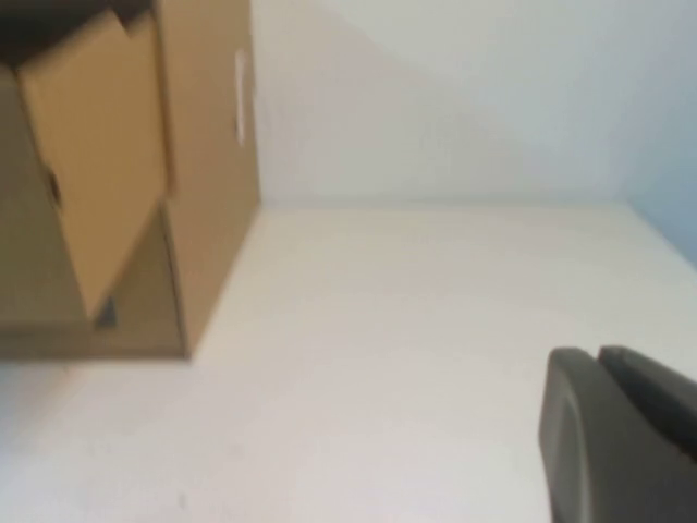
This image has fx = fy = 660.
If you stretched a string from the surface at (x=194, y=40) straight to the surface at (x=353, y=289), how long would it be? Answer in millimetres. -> approx 236 mm
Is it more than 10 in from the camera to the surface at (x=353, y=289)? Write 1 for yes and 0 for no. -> 1
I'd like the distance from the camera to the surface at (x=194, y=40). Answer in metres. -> Around 0.471 m.
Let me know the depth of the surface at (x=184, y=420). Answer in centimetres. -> I'd estimate 42.7 cm.
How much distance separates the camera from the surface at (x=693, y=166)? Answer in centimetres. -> Depth: 69.5 cm.
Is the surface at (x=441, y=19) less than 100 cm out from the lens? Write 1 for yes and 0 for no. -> 1
